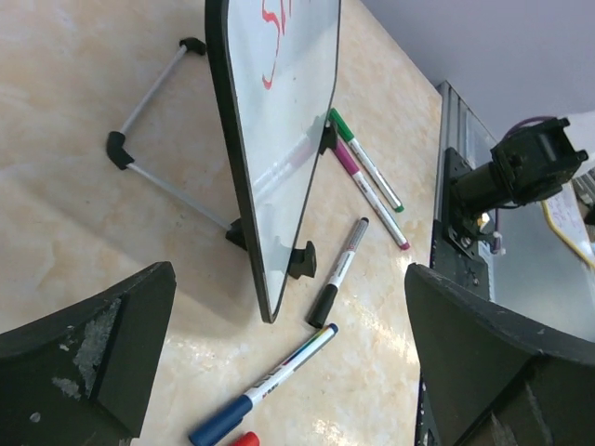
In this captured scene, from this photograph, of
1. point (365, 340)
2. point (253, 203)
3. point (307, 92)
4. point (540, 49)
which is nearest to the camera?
point (253, 203)

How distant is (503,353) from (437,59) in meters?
0.791

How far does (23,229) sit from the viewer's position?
0.207 m

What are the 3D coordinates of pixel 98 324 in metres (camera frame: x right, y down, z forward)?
(-0.046, 0.023, 0.090)

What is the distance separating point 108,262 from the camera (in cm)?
22.9

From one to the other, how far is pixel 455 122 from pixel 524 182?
0.285 meters

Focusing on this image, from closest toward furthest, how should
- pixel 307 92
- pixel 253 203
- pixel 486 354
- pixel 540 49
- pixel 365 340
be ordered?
1. pixel 486 354
2. pixel 253 203
3. pixel 307 92
4. pixel 365 340
5. pixel 540 49

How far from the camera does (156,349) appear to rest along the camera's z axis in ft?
0.413

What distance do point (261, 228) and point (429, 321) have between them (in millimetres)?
92

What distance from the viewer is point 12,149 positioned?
218 millimetres

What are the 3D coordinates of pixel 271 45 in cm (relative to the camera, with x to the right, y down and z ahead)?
(-1.1, -7.3, 16.5)

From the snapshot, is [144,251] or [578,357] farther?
[144,251]

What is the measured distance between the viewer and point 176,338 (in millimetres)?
238

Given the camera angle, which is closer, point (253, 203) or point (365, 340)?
point (253, 203)

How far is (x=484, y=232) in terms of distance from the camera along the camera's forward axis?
583 millimetres

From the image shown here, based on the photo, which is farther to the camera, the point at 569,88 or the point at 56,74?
the point at 569,88

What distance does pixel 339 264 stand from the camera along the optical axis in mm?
355

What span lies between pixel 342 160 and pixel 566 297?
0.574m

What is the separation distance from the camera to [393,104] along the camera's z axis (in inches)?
23.11

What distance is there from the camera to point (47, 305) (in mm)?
200

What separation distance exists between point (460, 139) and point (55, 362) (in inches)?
29.05

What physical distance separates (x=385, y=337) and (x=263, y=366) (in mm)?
141

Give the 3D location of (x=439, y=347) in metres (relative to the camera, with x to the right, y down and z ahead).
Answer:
(0.040, 0.036, 0.115)
